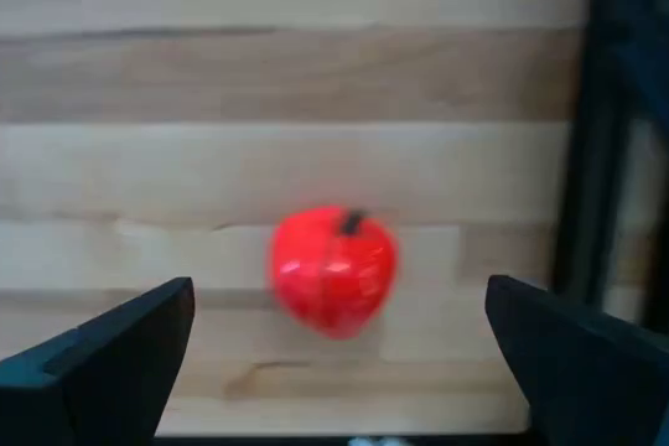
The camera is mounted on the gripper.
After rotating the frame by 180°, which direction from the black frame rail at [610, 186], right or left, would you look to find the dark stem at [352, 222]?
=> Right
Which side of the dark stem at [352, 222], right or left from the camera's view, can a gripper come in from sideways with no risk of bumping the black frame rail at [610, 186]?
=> Left
